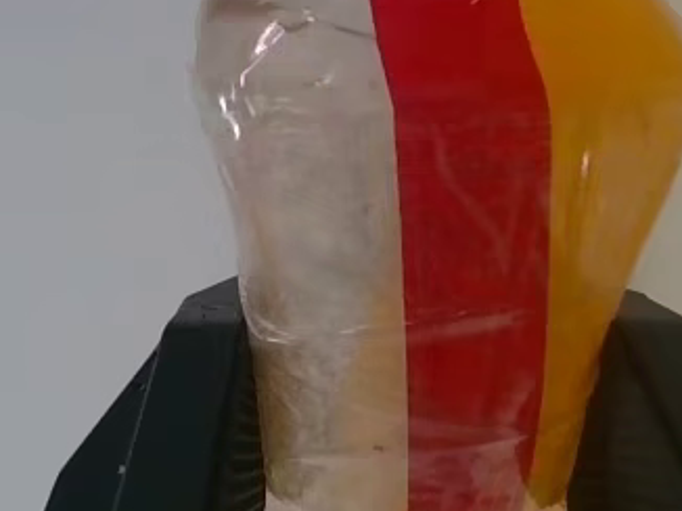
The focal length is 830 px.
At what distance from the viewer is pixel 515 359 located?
2.80 inches

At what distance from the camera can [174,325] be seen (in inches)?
3.08

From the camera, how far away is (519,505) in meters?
0.081

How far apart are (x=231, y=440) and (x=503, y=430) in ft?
0.082

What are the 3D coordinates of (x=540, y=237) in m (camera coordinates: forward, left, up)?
(0.066, -0.016, 0.001)

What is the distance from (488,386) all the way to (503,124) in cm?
2.4

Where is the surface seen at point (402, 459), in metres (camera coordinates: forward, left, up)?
(0.077, -0.006, -0.019)

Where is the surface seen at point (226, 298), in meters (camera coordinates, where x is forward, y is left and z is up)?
(0.082, 0.011, -0.004)

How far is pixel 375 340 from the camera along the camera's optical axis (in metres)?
0.071

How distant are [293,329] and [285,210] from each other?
1.1cm

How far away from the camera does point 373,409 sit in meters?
0.075

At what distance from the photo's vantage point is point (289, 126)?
0.220 feet

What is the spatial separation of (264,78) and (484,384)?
32mm

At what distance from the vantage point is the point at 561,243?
0.067 metres

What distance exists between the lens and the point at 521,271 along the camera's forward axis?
0.067m

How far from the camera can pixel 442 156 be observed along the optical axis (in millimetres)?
63
